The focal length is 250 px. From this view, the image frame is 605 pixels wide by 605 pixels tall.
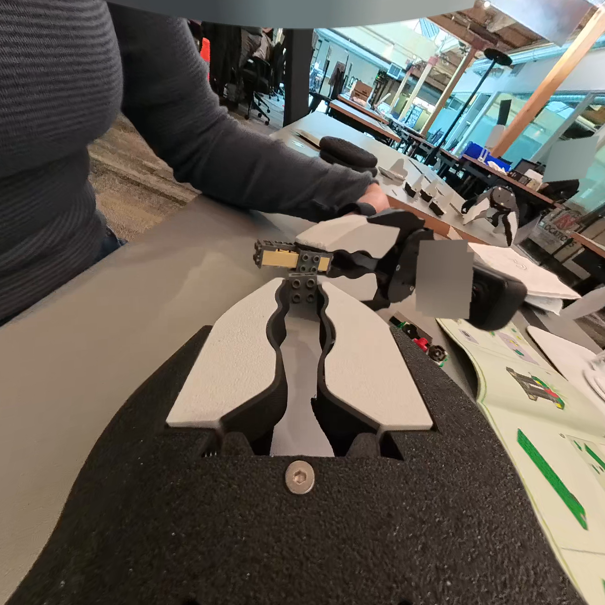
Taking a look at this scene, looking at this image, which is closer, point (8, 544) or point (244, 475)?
point (244, 475)

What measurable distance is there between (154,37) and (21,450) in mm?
308

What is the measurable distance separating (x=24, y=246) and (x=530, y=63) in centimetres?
788.1

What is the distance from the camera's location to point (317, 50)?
473.6 cm

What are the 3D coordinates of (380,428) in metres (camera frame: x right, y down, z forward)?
(0.019, 0.031, 0.062)

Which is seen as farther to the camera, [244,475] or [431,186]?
[431,186]

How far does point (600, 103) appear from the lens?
14.031ft

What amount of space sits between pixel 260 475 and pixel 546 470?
0.292m

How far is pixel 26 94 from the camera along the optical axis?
125 millimetres

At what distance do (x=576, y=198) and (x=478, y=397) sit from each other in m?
6.011

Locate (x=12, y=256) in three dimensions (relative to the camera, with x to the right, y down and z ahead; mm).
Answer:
(-196, -31, 172)

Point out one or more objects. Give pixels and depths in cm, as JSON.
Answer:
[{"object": "table", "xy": [98, 311], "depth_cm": 17.0}]

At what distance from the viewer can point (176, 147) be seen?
0.946 feet

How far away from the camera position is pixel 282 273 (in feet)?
0.916

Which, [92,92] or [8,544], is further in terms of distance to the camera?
[92,92]

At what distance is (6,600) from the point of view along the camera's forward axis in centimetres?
8.6

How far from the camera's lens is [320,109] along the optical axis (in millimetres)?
3633

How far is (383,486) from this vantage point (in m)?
0.048
